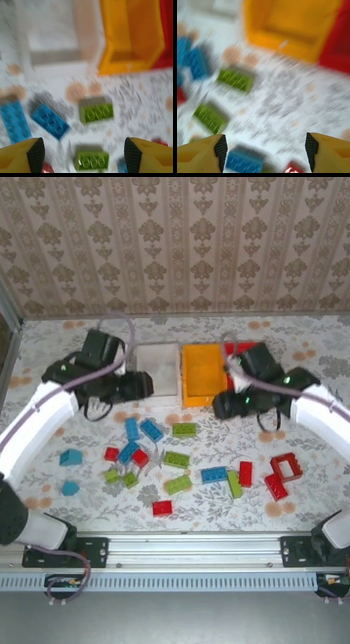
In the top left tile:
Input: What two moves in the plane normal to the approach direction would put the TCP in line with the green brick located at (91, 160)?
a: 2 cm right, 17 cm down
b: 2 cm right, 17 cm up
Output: a
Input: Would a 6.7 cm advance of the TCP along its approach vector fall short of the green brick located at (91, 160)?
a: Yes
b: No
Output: a
